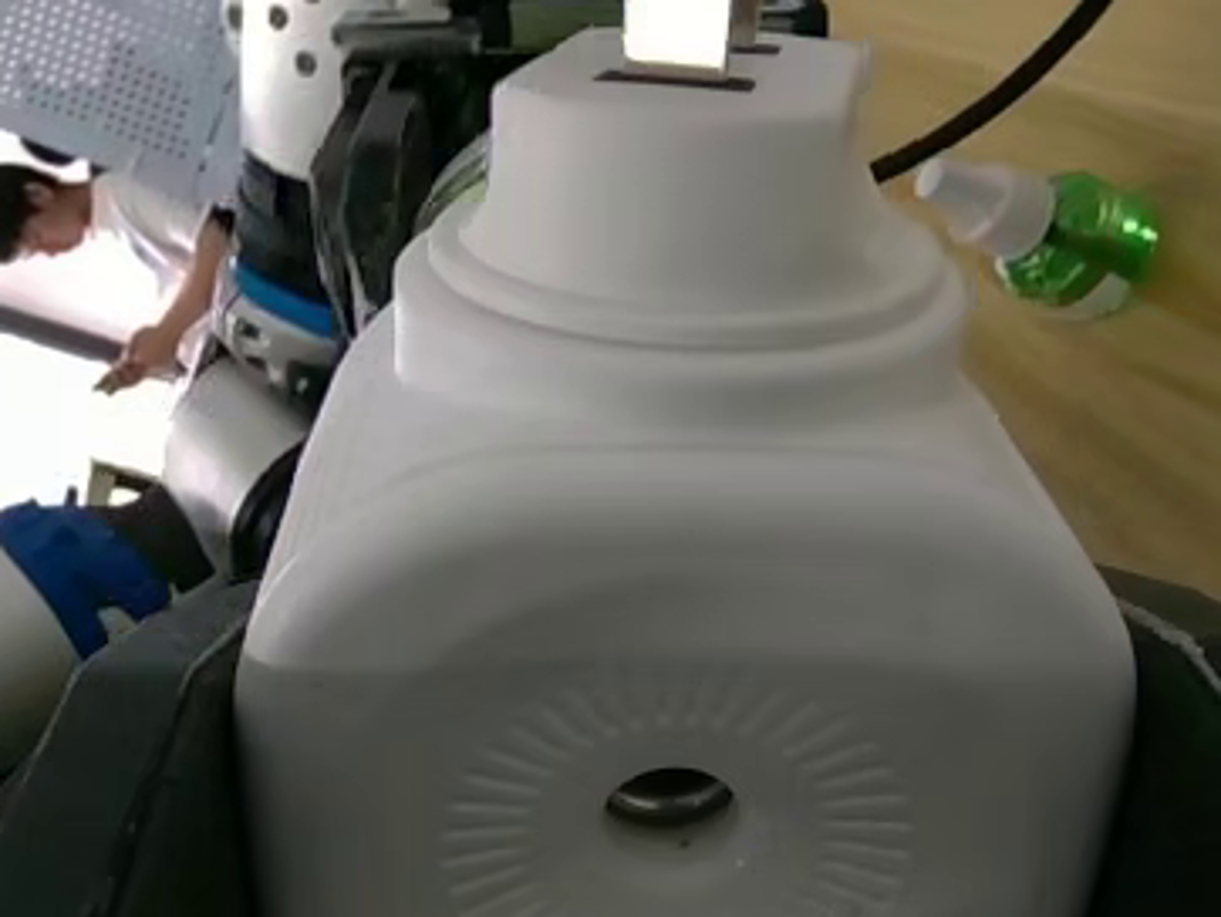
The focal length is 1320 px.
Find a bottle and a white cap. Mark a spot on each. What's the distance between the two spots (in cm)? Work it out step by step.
Bottle: pixel (1074, 237), depth ≈ 41.4 cm
White cap: pixel (1000, 210), depth ≈ 40.9 cm
Offset across the image ≈ 2.6 cm
Depth offset = 41.4 − 40.9 = 0.5 cm
Straight-line distance = √(offset across the image² + depth offset²) = √(2.6² + 0.5²) = 2.6 cm
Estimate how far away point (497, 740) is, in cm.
7.9
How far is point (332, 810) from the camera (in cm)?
8.1
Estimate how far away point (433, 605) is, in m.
0.074
